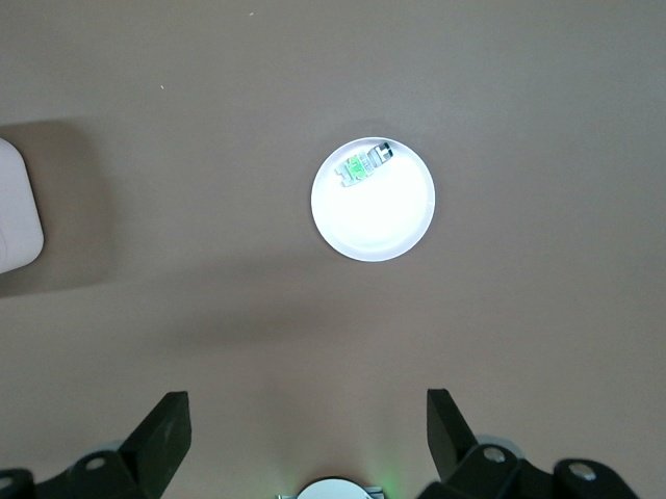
1. Depth of the component at <364, 163> from the viewer? Reply in plain English.
0.579 metres or so.
2. From the camera, how far is the plate at <379, 222>? Reply in plain English.
Maybe 0.619 metres.
3. is the camera less than 0.32 metres away from the surface at <643, 94>
Reply YES or NO.
NO
4. Less than 1 metre between the lens and the surface at <146, 266>? Reply YES or NO.
YES
